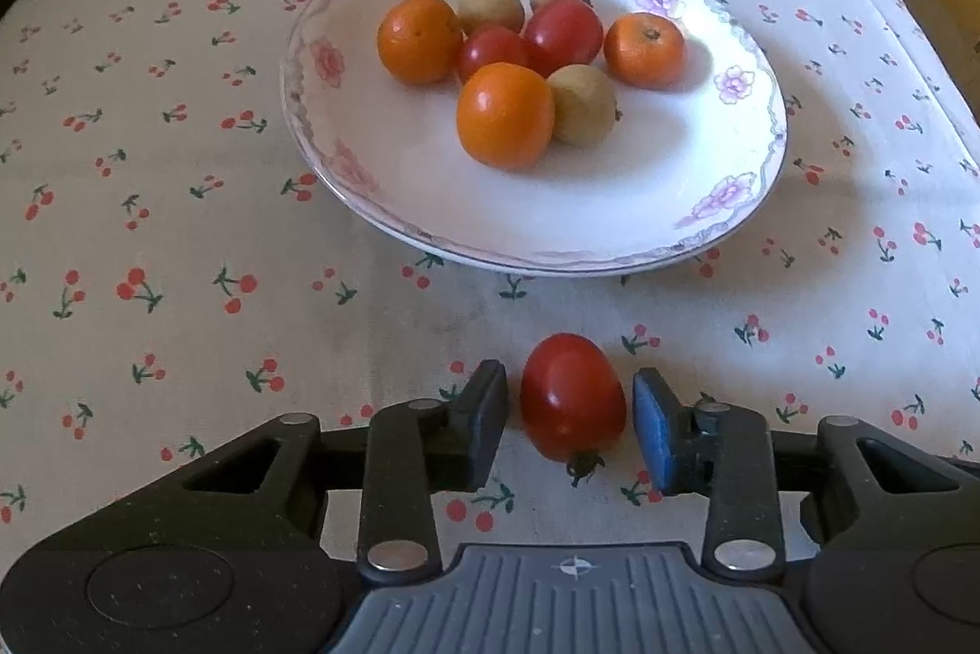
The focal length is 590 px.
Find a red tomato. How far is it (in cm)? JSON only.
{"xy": [569, 386], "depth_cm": 14.3}
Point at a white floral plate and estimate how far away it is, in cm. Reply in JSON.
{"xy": [683, 170], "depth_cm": 21.6}
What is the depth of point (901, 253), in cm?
23.3
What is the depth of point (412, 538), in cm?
6.4
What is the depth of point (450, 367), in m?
0.171
